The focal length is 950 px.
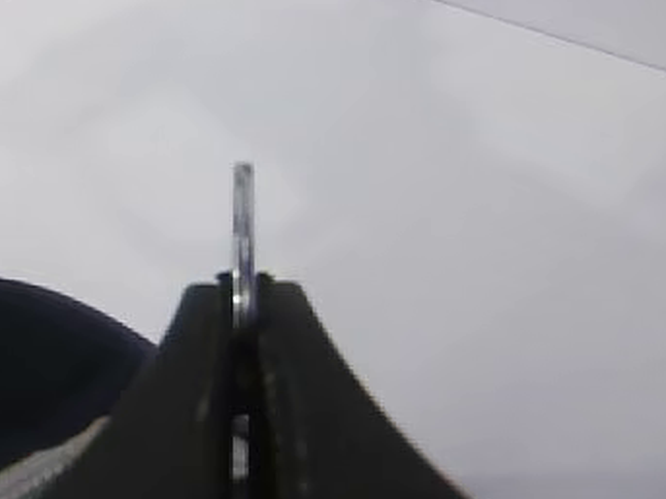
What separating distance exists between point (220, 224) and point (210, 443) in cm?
38.4

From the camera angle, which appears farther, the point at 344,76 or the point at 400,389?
the point at 344,76

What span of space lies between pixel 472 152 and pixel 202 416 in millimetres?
374

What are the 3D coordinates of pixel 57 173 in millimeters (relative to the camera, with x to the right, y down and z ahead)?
(-152, -41, 513)

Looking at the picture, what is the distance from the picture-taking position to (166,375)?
0.092m

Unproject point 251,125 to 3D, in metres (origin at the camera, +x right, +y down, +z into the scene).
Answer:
(-0.043, -0.065, 0.497)

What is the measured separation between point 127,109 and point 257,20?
9.3 cm

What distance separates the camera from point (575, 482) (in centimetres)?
35.1

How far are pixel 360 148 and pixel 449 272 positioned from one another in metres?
0.087

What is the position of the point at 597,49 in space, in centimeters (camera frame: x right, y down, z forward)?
(12.6, -9.6, 46.1)

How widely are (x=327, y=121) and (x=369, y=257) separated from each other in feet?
0.295

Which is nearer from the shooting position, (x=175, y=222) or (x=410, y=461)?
(x=410, y=461)

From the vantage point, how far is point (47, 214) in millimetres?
495

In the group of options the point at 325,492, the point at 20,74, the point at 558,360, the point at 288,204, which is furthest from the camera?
the point at 20,74

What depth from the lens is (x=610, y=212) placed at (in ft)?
1.344

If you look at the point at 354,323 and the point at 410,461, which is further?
the point at 354,323

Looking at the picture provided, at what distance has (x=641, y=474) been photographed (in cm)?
34.7

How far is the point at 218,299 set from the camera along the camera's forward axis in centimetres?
10.9

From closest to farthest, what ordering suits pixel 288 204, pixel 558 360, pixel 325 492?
1. pixel 325 492
2. pixel 558 360
3. pixel 288 204

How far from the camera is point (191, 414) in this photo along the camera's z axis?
0.086 metres

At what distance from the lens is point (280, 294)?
0.111m

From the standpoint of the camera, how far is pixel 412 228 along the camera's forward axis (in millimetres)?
431

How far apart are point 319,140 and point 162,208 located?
0.285ft
